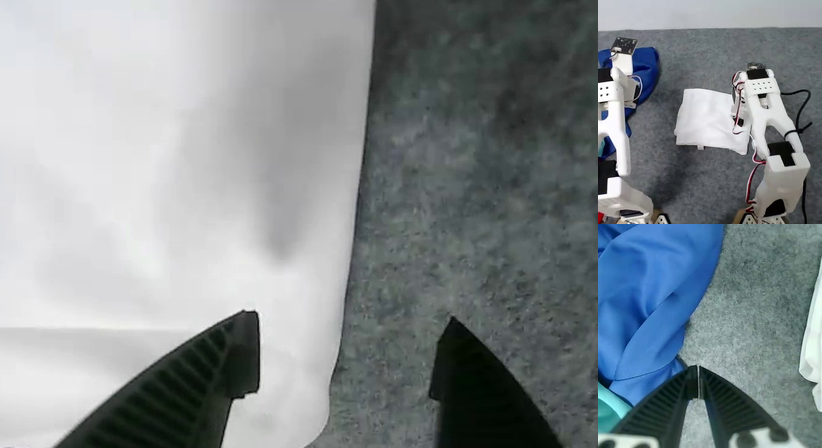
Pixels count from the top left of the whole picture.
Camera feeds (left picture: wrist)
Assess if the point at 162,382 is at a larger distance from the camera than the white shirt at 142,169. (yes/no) No.
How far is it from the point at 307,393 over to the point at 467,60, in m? 0.115 m.
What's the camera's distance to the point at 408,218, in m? 0.151 m.
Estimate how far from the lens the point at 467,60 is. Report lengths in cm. 13.2 cm.
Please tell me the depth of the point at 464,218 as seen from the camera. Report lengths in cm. 15.1 cm.
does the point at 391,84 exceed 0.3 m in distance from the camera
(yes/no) No.
